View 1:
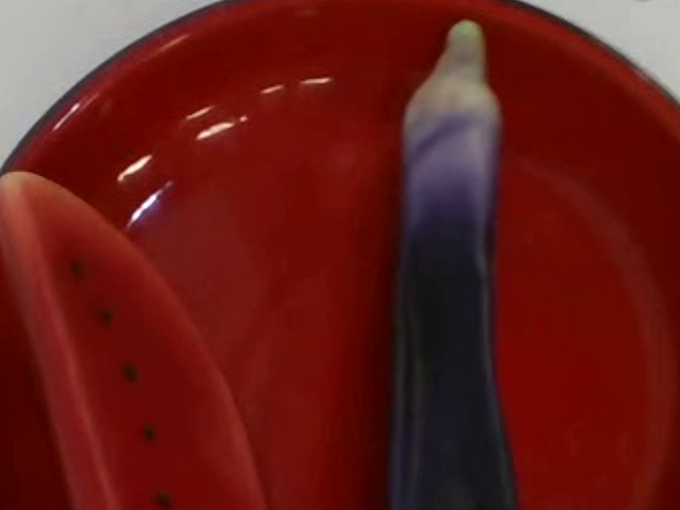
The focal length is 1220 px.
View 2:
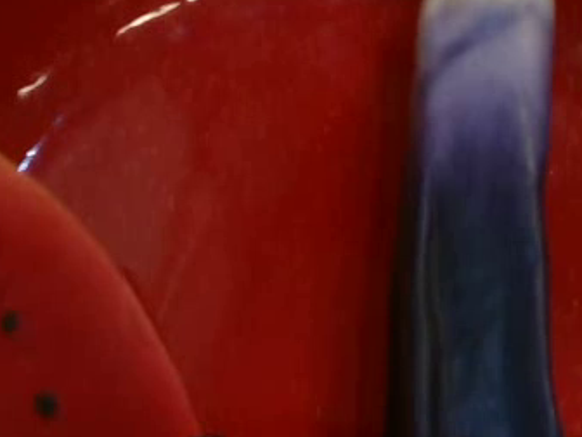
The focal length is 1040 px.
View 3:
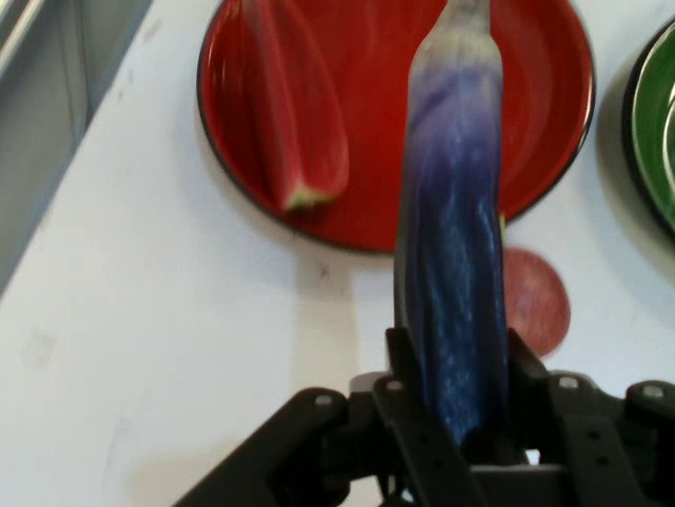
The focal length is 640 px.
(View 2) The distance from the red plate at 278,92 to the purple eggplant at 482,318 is 8.1 cm.
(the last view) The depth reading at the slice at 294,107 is 34.9 cm.
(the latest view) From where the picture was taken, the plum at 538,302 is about 33.6 cm away.
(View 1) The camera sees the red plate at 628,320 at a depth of 36.9 cm.
